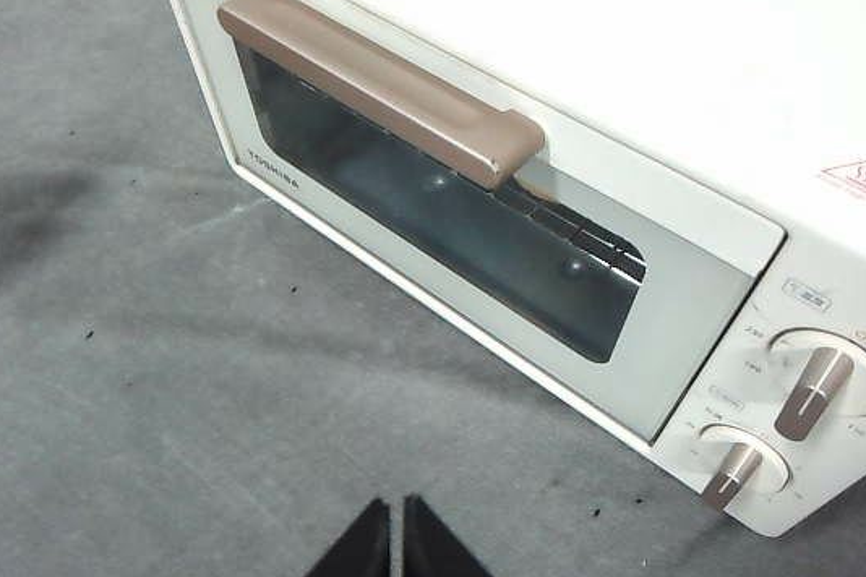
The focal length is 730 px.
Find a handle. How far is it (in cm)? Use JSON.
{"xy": [482, 141], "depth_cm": 23.9}
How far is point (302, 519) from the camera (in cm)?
37.7
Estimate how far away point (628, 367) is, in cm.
31.6
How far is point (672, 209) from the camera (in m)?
0.230
